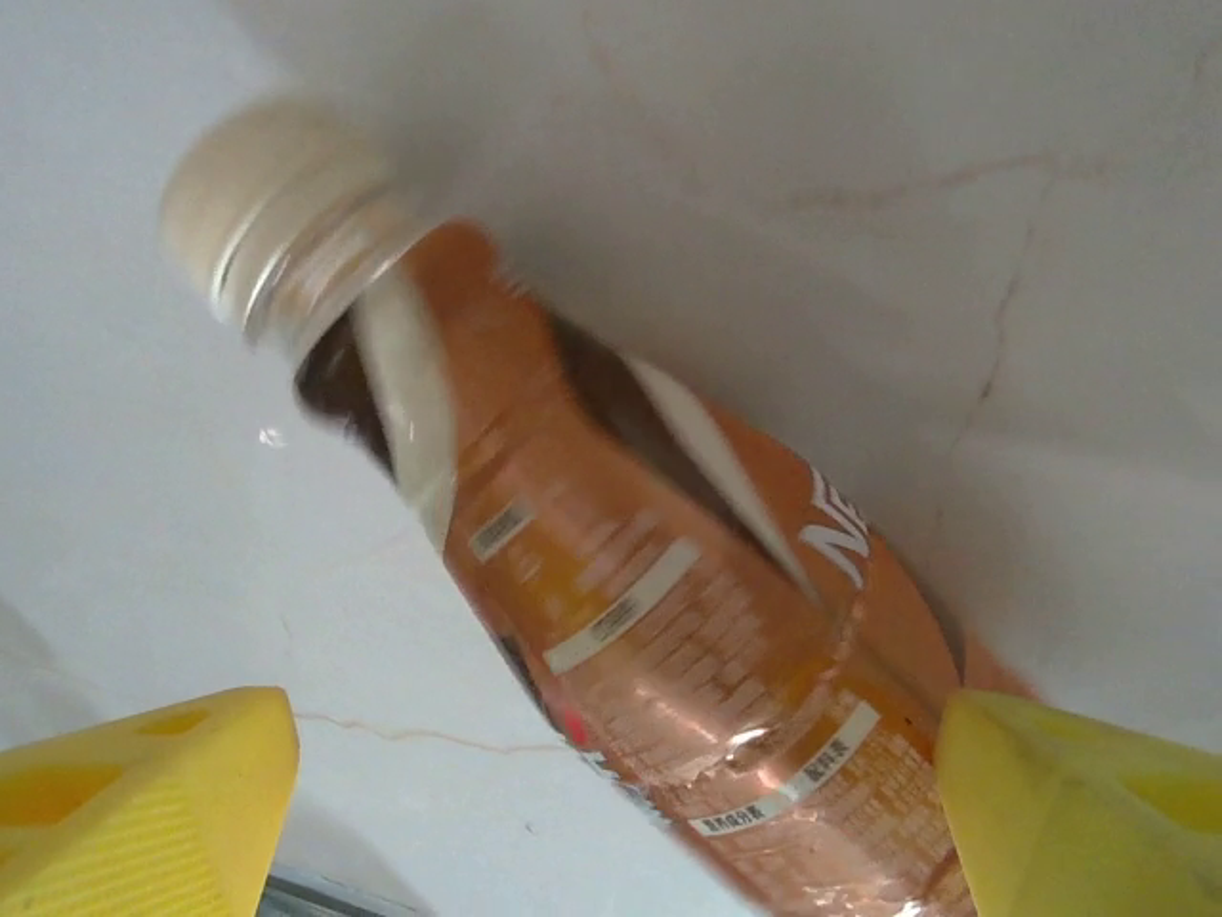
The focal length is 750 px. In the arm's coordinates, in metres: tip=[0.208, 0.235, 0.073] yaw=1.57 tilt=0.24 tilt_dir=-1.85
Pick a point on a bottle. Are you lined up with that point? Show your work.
Bottle: pixel (669, 631)
Spot straight below the gripper: (623, 710)
Offset right in the picture ≈ 0.005 m
Offset up in the picture ≈ 0.011 m
Picture right, in the arm's axes = (cos(yaw), sin(yaw)) = (cos(1.57), sin(1.57)) = (0.001, 1.000)
Picture up, in the arm's axes = (-sin(yaw), cos(yaw)) = (-1.000, 0.001)
Move = offset right * picture right + offset up * picture up = 0.005 * (0.001, 1.000) + 0.011 * (-1.000, 0.001) = (-0.011, 0.005) m
Goal = tip + move = (0.208, 0.235) + (-0.011, 0.005) = (0.197, 0.240) m
Length of the move = sqrt((-0.011)^2 + 0.005^2) = 0.012 m
Lined up (within 0.02 m)? 0.012 < 0.02, so yes
